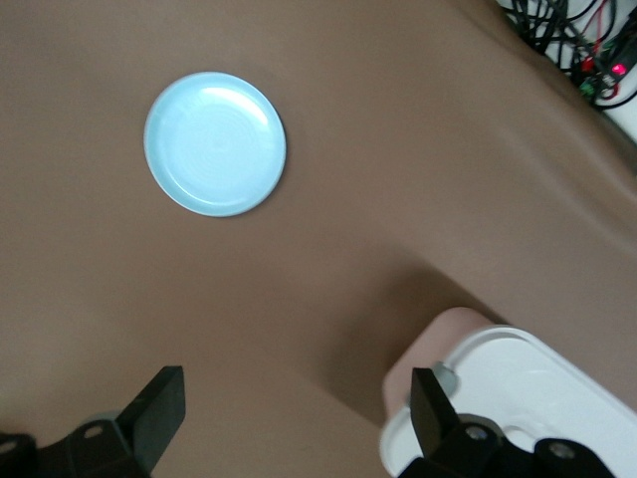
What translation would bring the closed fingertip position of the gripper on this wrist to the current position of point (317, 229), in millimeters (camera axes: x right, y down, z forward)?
(4, -82, 397)

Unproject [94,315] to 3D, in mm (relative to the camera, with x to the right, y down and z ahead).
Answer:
(-344, 108, 578)

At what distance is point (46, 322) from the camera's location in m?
0.58

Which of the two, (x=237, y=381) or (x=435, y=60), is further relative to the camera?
(x=237, y=381)

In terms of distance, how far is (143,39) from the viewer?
0.51 m

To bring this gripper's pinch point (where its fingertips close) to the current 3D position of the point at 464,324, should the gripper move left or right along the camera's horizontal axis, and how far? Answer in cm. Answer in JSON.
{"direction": "right", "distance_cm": 19.3}

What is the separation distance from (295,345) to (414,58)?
446 mm

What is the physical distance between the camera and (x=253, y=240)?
56.2 centimetres

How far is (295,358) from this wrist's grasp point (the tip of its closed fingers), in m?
0.45

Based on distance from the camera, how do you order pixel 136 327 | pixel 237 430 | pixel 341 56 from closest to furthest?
pixel 341 56 < pixel 136 327 < pixel 237 430

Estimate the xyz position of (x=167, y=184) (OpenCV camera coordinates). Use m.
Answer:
(-0.213, -0.081, 0.532)

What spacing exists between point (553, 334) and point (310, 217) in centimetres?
42.3

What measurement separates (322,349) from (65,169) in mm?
453

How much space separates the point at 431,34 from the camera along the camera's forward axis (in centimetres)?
51.3

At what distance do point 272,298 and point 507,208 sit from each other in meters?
0.37

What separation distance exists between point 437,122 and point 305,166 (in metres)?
0.19

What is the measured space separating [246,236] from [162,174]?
0.14 meters

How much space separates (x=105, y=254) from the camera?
56.1 centimetres

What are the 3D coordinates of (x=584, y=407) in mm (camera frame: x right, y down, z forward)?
(312, 195, 453)

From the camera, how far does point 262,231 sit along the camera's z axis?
0.56m

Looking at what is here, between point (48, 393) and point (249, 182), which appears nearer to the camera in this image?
point (249, 182)

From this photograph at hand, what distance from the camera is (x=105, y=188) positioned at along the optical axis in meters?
0.54

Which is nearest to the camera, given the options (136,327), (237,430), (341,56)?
(341,56)

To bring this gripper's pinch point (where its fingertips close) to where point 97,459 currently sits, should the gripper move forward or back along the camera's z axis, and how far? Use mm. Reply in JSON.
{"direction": "back", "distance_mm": 74}

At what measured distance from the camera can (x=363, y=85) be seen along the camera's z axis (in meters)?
0.52

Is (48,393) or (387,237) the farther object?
(48,393)

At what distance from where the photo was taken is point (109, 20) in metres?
0.50
